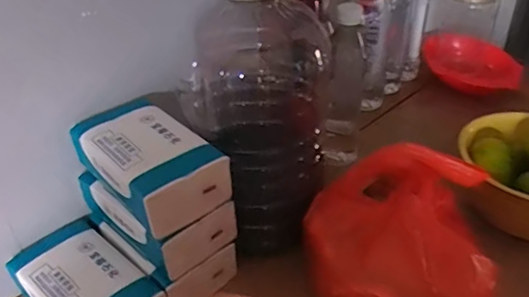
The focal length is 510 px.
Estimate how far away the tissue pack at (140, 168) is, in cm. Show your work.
Edge pixels: (105, 111), (206, 214)
Physical size ≈ 14.6 cm
Apparent size = √((206 - 105)² + (214 - 111)²) = 144 px
Distance from the camera = focal length · physical size / apparent size = 510 · 14.6 / 144 = 51.7 cm
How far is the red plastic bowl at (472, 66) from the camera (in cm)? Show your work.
Edge pixels: (421, 47), (521, 80)
Physical size ≈ 19.2 cm
Apparent size = √((521 - 421)² + (80 - 47)²) = 105 px
Distance from the camera = focal length · physical size / apparent size = 510 · 19.2 / 105 = 93.3 cm
